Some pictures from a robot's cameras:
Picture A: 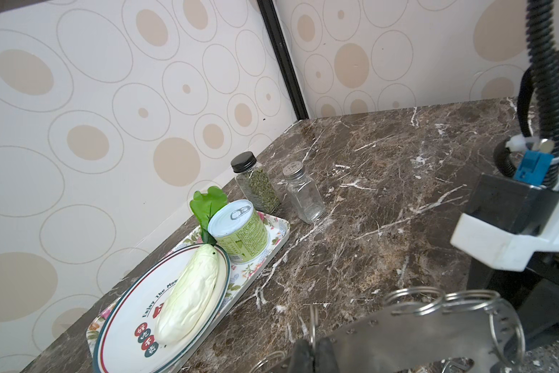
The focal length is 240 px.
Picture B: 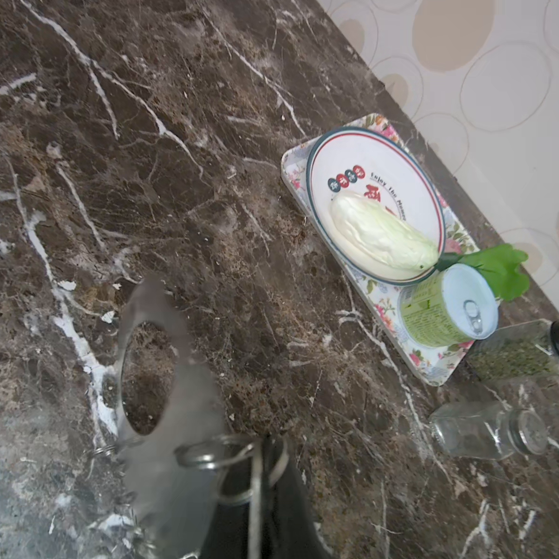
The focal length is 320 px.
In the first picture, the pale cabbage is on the left.
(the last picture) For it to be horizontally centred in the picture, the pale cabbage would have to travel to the left.
